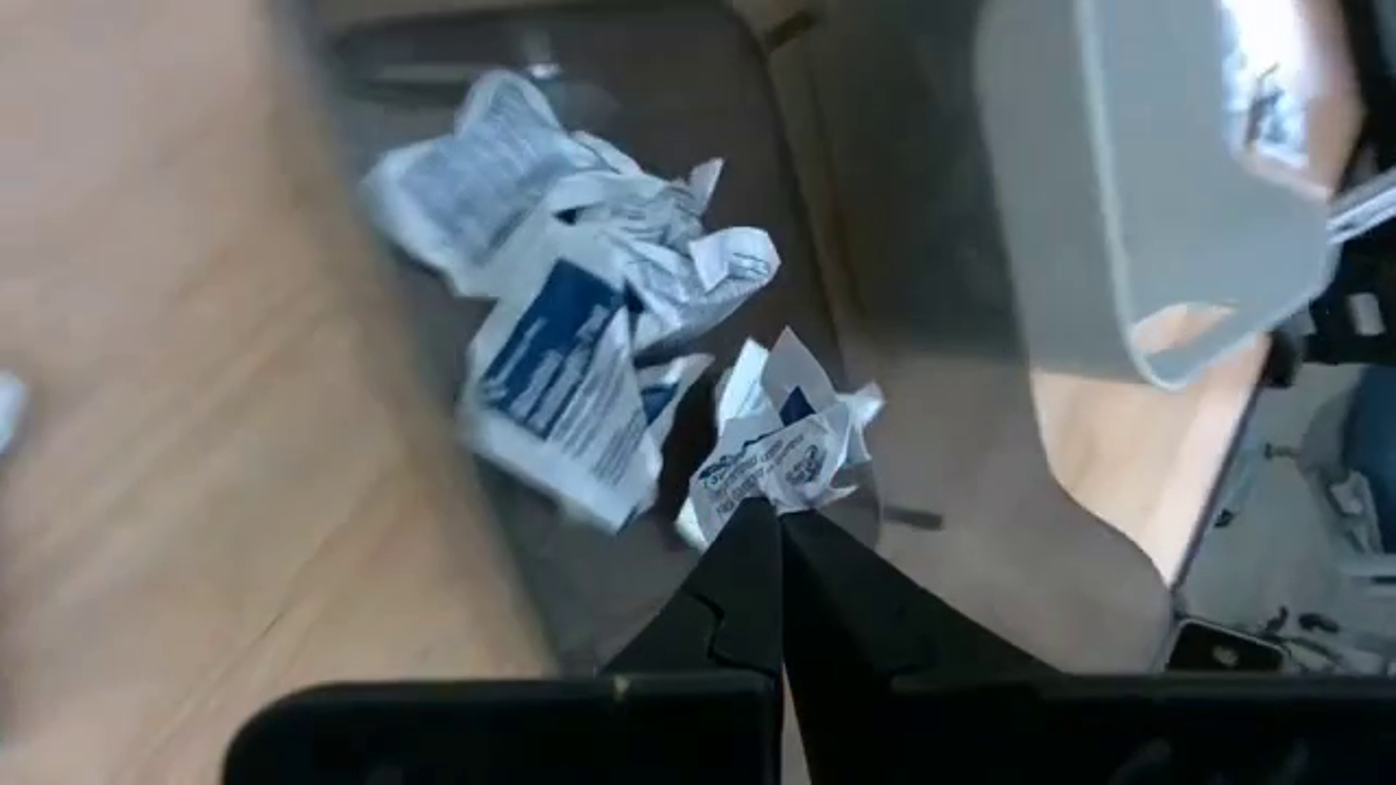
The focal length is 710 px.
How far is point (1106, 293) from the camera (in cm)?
14.9
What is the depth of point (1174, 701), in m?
0.03
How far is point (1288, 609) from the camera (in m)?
2.73
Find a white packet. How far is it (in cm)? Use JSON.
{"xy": [563, 413], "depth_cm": 13.9}
